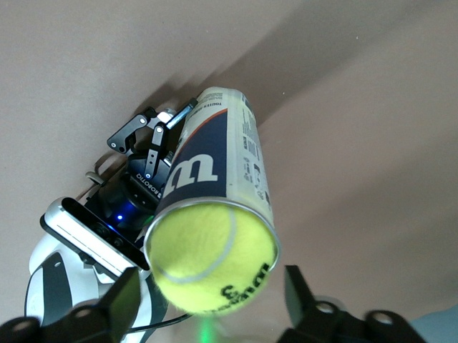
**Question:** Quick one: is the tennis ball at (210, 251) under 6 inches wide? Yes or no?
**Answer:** Yes

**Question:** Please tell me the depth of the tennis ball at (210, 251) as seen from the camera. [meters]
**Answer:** 0.146 meters

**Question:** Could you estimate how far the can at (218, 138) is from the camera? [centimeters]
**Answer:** 20.0 centimeters

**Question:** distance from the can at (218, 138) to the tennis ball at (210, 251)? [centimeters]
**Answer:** 8.6 centimeters

